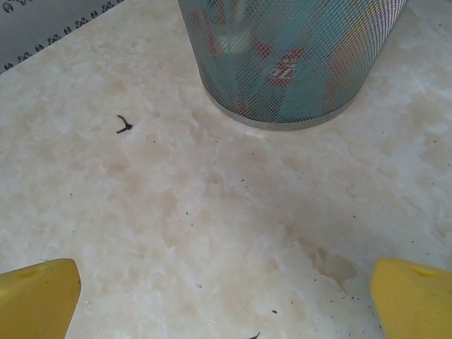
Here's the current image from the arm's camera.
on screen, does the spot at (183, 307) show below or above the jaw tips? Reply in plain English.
In the shot, the spot at (183, 307) is below the jaw tips.
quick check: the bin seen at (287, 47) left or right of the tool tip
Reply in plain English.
With the gripper as reference, the bin seen at (287, 47) sits to the right.
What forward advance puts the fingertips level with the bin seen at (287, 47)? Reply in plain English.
The approach depth from the fingertips to the bin seen at (287, 47) is about 181 mm.
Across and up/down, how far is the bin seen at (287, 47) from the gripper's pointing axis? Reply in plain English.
To center the bin seen at (287, 47) on the tool axis, the gripper moves 51 mm right and 52 mm up.
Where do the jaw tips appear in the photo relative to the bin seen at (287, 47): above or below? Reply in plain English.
The jaw tips appear below the bin seen at (287, 47) in the photo.
